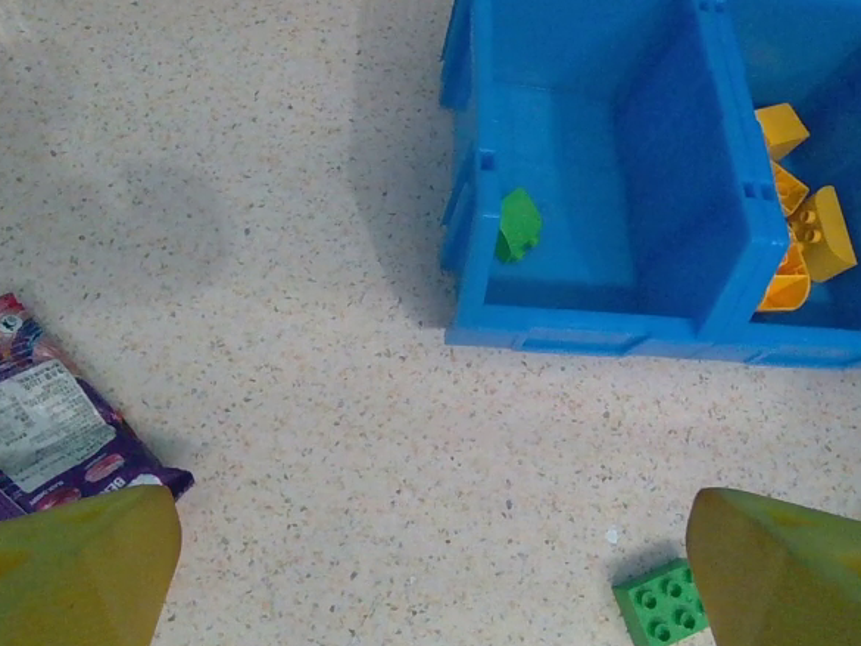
**If someone said the camera shows the purple packet at <33, 421> on the gripper's left, would you disagree or agree?**
Agree.

**If the green brick at <663, 605> is to end up where the purple packet at <33, 421> is now, must it go right or left in the camera view?**
Left.

**In standard image coordinates, where y grows downward, which of the green brick at <663, 605> or the purple packet at <33, 421> has the smaller y value?**
The purple packet.

